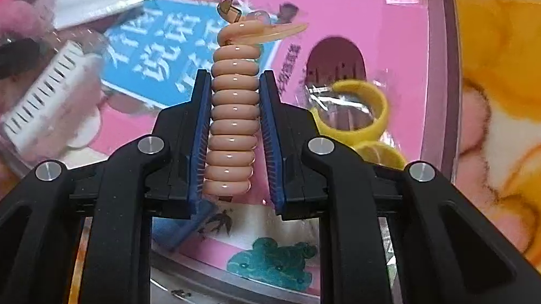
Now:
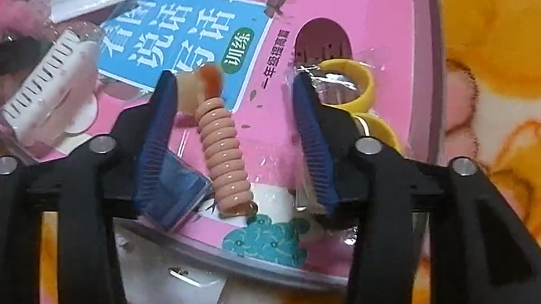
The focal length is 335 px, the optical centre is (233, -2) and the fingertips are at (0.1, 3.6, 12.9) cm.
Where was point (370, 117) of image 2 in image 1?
[383, 145]
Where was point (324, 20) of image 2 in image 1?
[338, 38]
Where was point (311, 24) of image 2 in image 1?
[324, 42]
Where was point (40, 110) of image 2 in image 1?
[41, 124]
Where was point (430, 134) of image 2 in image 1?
[443, 158]
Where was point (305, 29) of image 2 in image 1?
[318, 47]
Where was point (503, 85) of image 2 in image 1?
[516, 106]
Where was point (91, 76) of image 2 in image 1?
[95, 89]
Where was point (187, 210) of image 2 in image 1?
[193, 231]
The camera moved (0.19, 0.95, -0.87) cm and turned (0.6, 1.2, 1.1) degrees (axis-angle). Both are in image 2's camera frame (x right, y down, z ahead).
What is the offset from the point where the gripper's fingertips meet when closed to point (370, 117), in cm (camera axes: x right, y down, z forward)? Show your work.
Match in image 1: (383, 145)
Lens distortion: too large to triangulate
Depth ≈ 12.4 cm
Right of the camera ≈ 5.7 cm
Down from the camera ≈ 4.9 cm
Offset = (right, down, depth) - fingertips = (5.7, 4.9, 12.4) - (0.1, 3.6, 12.9) = (5.6, 1.3, -0.5) cm
Would the fingertips close on that exact spot? no
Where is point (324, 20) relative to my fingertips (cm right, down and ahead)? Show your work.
Match in image 1: (338, 38)
Lens distortion: small
Corrected for the turn = (338, 38) rotated by (-0.6, -1.2, -1.1) degrees = (331, 39)
Parallax in y = 39 - 20 = 19 px
Pixels from centre = 39 - (-2) = 41 px
Depth = (focal length * move down - pixels from centre * move ahead) / parallax = (335 * 0.95 - 41 * (-0.87)) / 19 = (318.25 - (-35.67)) / 19 = 353.92 / 19 = 18.6 cm
Right of the camera = (x - centre x) * depth / focal length = (324 - 233) * 18.6 / 335 = 5.1 cm
Down from the camera = (y - centre y) * depth / focal length = (20 - (-2)) * 18.6 / 335 = 1.2 cm
Offset = (right, down, depth) - fingertips = (5.1, 1.2, 18.6) - (0.1, 3.6, 12.9) = (5.0, -2.4, 5.7) cm
Would the fingertips close on that exact spot? no
